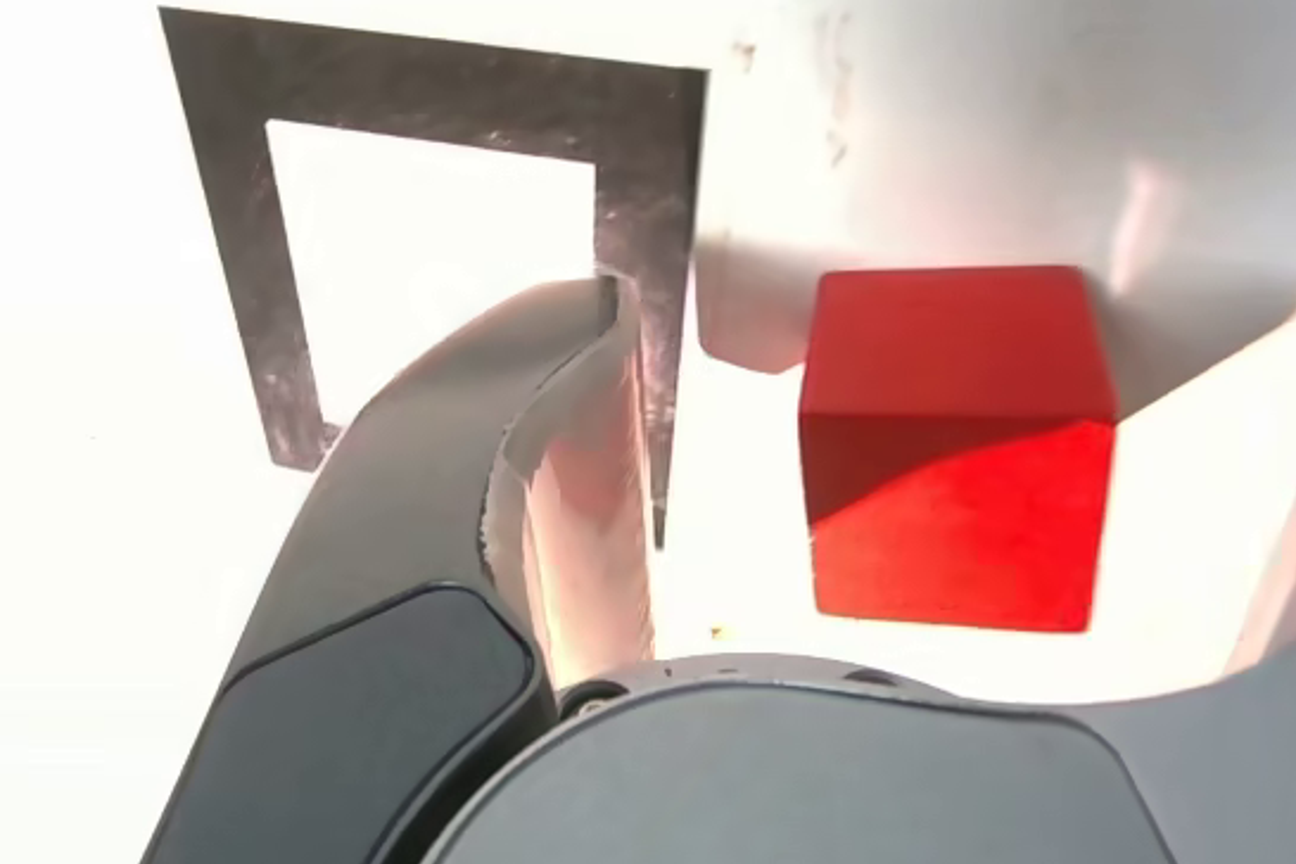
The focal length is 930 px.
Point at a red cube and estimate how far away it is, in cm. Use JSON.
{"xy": [955, 399], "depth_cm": 11.7}
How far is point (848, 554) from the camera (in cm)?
12.5
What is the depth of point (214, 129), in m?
0.17
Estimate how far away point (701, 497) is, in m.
0.19
